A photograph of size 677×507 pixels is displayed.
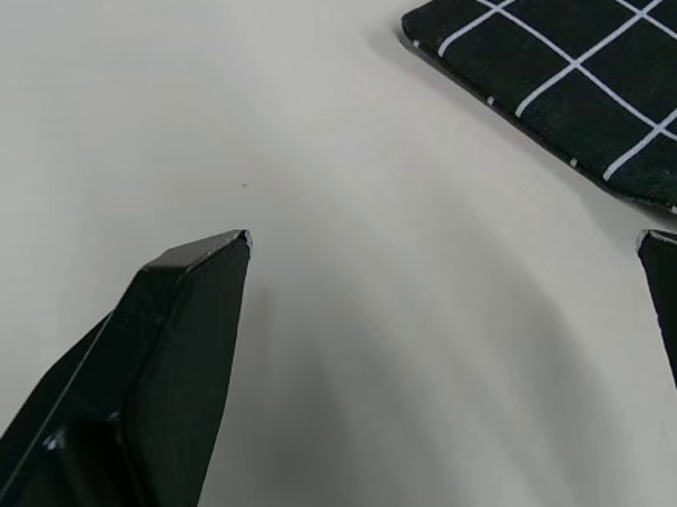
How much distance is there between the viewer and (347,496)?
0.13 m

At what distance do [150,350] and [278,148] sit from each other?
124mm

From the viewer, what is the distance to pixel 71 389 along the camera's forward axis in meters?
0.07

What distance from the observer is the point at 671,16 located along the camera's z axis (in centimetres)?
21.1

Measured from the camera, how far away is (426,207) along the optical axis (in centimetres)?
17.6

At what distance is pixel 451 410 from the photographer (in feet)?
0.47

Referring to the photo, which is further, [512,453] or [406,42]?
[406,42]

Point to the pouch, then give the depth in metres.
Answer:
[645,39], 0.202 metres

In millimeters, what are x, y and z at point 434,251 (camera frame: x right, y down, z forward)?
(27, -1, 167)

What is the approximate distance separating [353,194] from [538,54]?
0.08 m

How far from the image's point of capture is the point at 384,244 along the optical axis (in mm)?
167

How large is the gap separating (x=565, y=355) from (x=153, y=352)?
11.6 cm

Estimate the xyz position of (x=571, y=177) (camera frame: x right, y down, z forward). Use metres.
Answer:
(0.074, -0.024, 0.185)

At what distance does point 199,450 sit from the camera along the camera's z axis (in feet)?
0.26

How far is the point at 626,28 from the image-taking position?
205 mm

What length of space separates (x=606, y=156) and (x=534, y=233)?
0.03 metres

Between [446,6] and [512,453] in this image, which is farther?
[446,6]

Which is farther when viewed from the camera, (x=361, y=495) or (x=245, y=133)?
(x=245, y=133)
